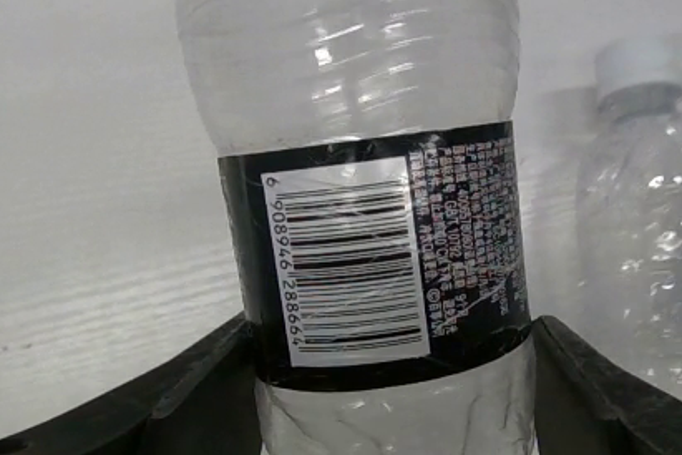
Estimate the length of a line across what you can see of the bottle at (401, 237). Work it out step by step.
True span ≈ 5.2 cm
Endpoints: (237, 246), (518, 232)
Span in pixels = √((518 - 237)² + (246 - 232)²) = 281 px
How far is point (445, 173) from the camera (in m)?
0.111
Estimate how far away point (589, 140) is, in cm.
27.6
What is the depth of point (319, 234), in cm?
11.0
